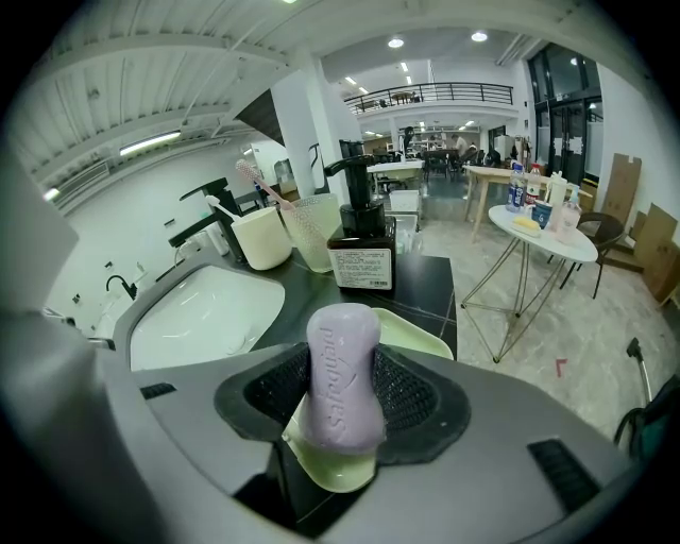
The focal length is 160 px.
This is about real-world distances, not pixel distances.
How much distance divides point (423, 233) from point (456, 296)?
1057 mm

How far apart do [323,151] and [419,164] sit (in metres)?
1.346

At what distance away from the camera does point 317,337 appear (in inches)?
3.72

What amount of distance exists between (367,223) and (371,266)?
4.2cm

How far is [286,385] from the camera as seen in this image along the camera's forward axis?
7.3cm

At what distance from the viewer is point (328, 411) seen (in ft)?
0.251

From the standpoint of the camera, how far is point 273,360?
0.233ft

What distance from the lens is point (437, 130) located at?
462.1 cm

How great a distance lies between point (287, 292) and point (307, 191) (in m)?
3.225

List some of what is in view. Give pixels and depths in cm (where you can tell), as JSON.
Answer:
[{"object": "black table", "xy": [425, 284], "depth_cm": 17.5}, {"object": "white sink", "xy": [207, 313]}, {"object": "dark pump bottle", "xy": [361, 252], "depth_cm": 15.2}, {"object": "pale green soap dish", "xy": [413, 332], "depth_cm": 12.8}]

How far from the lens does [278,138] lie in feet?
11.673

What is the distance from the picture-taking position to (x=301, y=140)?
2462 millimetres

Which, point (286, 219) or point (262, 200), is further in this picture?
point (262, 200)

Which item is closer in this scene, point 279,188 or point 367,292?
point 367,292

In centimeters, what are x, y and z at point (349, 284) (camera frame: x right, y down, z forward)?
(0.7, 2.1, 18.0)

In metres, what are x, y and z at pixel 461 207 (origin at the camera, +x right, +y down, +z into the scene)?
(1.618, -0.786, 1.829)

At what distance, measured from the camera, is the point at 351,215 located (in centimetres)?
15.3

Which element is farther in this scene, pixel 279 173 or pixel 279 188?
pixel 279 173
